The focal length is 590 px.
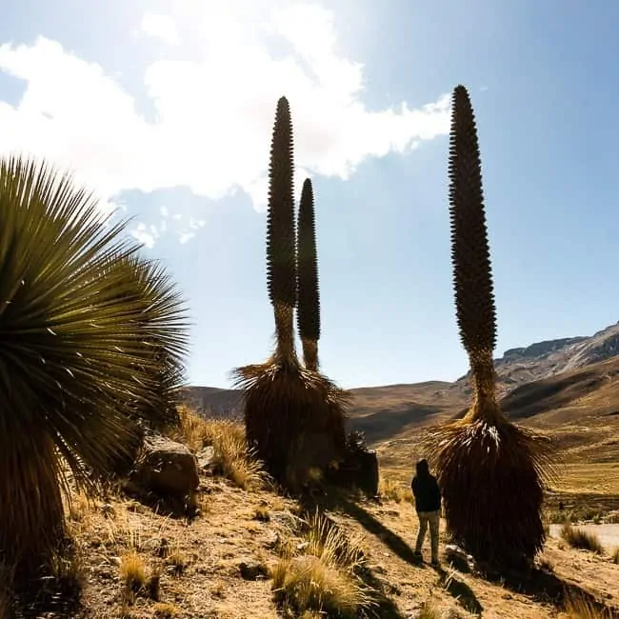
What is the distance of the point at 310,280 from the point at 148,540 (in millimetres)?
10909

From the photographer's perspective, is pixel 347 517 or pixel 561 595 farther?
pixel 347 517

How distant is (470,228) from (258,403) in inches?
224

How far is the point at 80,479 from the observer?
16.3 ft

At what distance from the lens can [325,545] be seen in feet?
24.7

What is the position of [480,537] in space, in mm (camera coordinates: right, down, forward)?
(3043, 4060, 10469)

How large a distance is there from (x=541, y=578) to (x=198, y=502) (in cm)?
615

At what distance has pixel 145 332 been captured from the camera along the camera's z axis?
962 centimetres

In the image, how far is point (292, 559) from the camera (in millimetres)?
6746

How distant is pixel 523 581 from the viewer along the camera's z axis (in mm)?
9812

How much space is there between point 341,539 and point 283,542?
48.6 inches

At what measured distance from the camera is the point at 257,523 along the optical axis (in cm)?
835

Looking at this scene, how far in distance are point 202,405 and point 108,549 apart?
470 inches

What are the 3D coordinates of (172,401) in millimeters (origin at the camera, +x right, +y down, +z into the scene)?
(-2756, 1853, 11859)

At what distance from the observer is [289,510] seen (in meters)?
10.1

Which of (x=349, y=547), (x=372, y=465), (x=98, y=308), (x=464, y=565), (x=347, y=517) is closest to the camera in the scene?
(x=98, y=308)

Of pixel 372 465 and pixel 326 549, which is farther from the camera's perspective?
pixel 372 465

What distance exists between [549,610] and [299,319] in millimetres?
9399

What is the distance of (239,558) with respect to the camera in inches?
261

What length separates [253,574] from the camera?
20.7ft

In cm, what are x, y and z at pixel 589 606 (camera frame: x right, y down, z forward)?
(406, 430, 852)

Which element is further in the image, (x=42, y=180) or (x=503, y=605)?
(x=503, y=605)

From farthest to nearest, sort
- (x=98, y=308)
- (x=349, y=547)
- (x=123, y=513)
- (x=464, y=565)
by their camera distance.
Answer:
(x=464, y=565) > (x=349, y=547) > (x=123, y=513) > (x=98, y=308)
